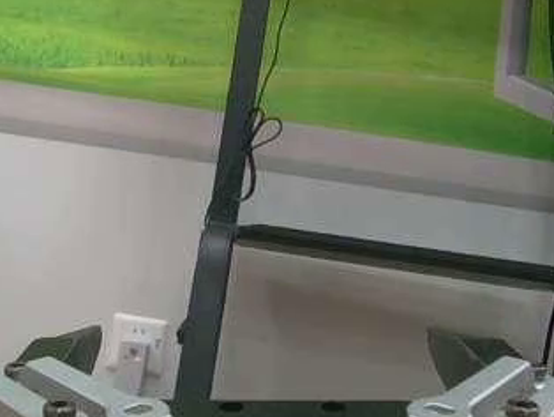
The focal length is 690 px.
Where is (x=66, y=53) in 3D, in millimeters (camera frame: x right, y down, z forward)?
(-344, -252, 1099)

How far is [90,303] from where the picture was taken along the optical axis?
3.531 feet

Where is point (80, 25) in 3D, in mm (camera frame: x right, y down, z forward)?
(-323, -299, 1105)

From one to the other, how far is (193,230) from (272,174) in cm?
15.6

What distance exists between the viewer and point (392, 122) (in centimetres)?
114.1

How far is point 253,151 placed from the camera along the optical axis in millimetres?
1110

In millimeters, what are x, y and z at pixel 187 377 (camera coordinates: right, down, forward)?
(-106, 198, 817)

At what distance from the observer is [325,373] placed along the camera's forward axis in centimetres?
110.4

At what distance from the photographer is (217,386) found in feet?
3.57

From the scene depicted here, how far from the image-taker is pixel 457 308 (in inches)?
44.49

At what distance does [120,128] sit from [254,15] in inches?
11.21

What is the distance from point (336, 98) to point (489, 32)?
0.931 ft

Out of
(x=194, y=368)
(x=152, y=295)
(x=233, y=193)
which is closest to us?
(x=194, y=368)

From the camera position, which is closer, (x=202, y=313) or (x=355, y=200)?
(x=202, y=313)

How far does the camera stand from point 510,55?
1.17 meters

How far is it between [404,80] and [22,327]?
0.73 m

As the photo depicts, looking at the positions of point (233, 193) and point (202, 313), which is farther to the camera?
point (233, 193)

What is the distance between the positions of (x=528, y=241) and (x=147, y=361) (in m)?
0.64

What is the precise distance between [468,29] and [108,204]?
66.0 cm

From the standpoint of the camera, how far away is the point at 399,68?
1.15 metres

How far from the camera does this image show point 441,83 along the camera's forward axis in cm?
115.3

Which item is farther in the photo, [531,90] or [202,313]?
[531,90]

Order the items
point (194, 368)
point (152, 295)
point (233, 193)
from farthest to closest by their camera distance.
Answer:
1. point (152, 295)
2. point (233, 193)
3. point (194, 368)
